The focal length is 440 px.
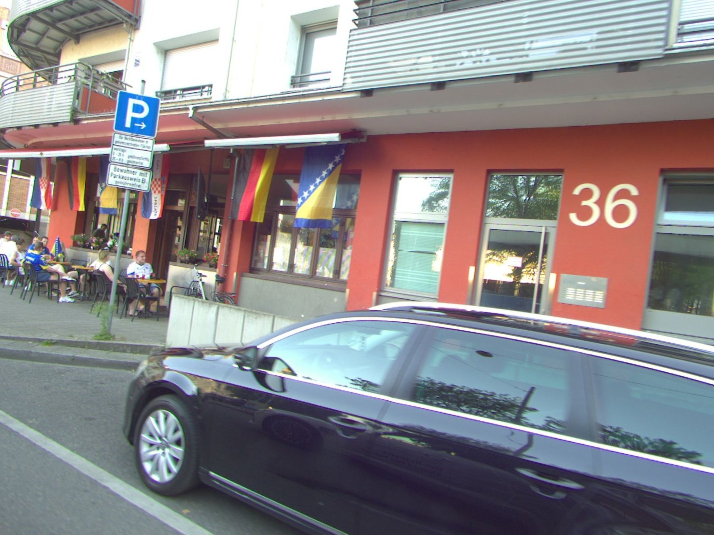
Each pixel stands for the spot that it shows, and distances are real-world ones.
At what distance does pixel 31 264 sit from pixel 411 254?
7.96 m

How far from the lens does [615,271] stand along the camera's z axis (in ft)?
18.8

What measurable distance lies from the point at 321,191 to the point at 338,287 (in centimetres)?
174

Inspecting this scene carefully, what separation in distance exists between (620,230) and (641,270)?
559 millimetres

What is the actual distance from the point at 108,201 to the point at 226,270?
14.7ft

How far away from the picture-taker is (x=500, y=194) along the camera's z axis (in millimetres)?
8018

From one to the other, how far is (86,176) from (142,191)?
25.2 ft

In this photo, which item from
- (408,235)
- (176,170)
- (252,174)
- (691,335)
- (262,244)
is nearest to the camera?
(691,335)

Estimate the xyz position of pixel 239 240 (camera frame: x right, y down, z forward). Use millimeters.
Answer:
(-2446, -544, 9263)

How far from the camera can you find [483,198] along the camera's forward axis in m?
6.74

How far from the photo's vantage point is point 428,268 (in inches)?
288

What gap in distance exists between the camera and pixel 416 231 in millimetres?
7489

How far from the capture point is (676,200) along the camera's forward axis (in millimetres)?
6929

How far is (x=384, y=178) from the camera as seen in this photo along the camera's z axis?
25.0ft

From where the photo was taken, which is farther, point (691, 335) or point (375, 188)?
point (375, 188)

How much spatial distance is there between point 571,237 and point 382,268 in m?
3.00

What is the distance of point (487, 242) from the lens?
676 centimetres

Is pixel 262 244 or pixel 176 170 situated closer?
pixel 262 244

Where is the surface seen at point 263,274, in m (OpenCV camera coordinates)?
(-1.93, 0.15, 9.21)

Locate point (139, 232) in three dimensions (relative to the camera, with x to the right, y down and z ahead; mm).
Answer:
(-5454, -832, 11243)

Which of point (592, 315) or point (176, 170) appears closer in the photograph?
point (592, 315)

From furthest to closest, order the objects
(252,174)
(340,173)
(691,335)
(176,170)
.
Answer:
(176,170) → (252,174) → (340,173) → (691,335)

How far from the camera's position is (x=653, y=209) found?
5574mm
